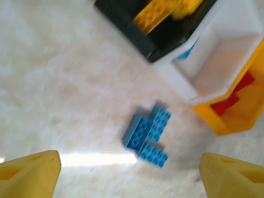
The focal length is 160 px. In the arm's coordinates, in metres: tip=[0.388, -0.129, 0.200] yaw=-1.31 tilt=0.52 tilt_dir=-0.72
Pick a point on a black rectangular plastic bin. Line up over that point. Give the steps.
Black rectangular plastic bin: at (123, 25)
Where the gripper would land: (80, 103)
Gap right in the picture: about 0.055 m
Gap up in the picture: about 0.115 m
Picture right, in the arm's axes = (cos(yaw), sin(yaw)) = (cos(-1.31), sin(-1.31)) = (0.258, -0.966)
Picture up, in the arm's axes = (-sin(yaw), cos(yaw)) = (0.966, 0.258)
Move = gap right * picture right + gap up * picture up = 0.055 * (0.258, -0.966) + 0.115 * (0.966, 0.258) = (0.125, -0.023) m
Goal = tip + move = (0.388, -0.129) + (0.125, -0.023) = (0.513, -0.152) m
Length of the move = sqrt(0.125^2 + (-0.023)^2) = 0.127 m
Already lined up (within 0.02 m)? 0.127 >= 0.02, so no
